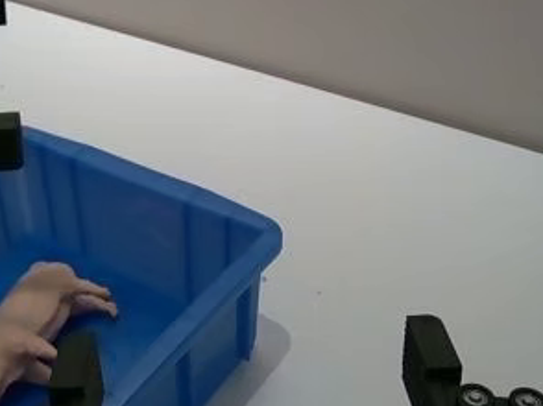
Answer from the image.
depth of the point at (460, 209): 480 mm
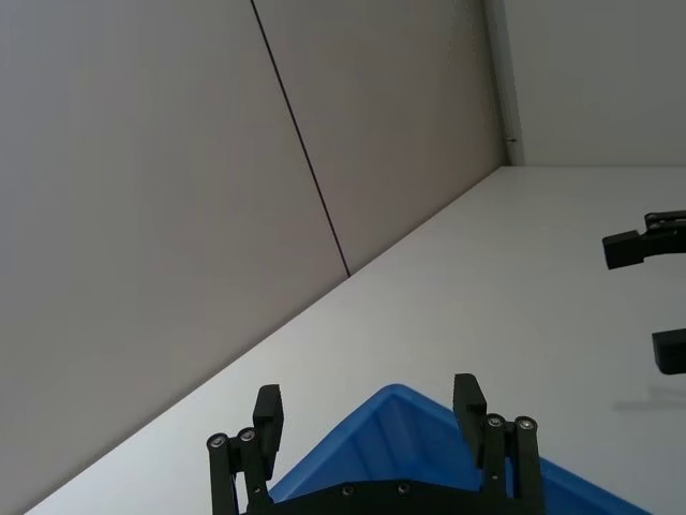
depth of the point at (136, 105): 417 mm
